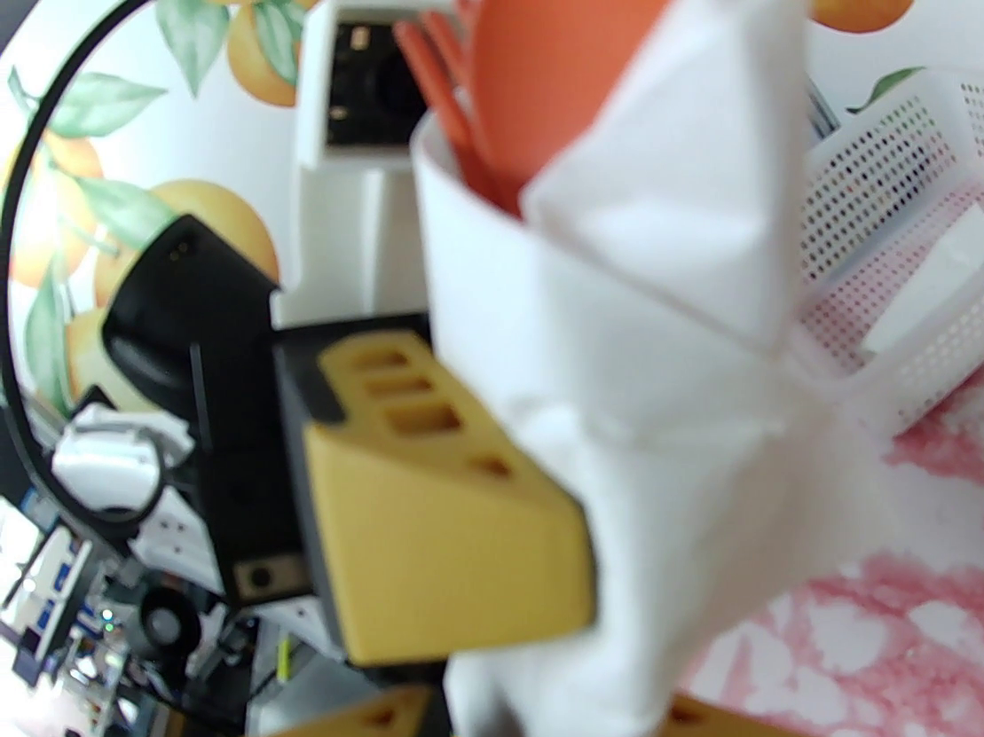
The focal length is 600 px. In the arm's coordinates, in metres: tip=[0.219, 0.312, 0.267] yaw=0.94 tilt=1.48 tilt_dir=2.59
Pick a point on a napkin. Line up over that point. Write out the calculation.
Napkin: at (639, 399)
Where the gripper would land: (547, 721)
Gap right in the image ≈ 0.048 m
Gap up in the image ≈ -0.002 m
Image right, in the arm's axes = (cos(yaw), sin(yaw)) = (cos(0.94), sin(0.94)) = (0.590, 0.808)
Image up, in the arm's axes = (-sin(yaw), cos(yaw)) = (-0.808, 0.590)
Move = gap right × image right + gap up × image up = 0.048 × (0.590, 0.808) + (-0.002) × (-0.808, 0.590) = (0.030, 0.038) m
New position = tip + move = (0.219, 0.312) + (0.030, 0.038) = (0.249, 0.350) m
Length of the move = √(0.030² + 0.038²) = 0.048 m
Lined up before the move (within 0.02 m)? 0.048 ≥ 0.02, so no
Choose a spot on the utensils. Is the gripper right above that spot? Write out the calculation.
Utensils: at (550, 89)
Where the gripper would land: (547, 721)
Gap right in the image ≈ 0.060 m
Gap up in the image ≈ 0.011 m
Image right, in the arm's axes = (cos(yaw), sin(yaw)) = (cos(0.94), sin(0.94)) = (0.590, 0.808)
Image up, in the arm's axes = (-sin(yaw), cos(yaw)) = (-0.808, 0.590)
Move = gap right × image right + gap up × image up = 0.060 × (0.590, 0.808) + 0.011 × (-0.808, 0.590) = (0.027, 0.055) m
New position = tip + move = (0.219, 0.312) + (0.027, 0.055) = (0.246, 0.367) m
Length of the move = √(0.027² + 0.055²) = 0.061 m
Lined up (within 0.02 m)? 0.061 ≥ 0.02, so no
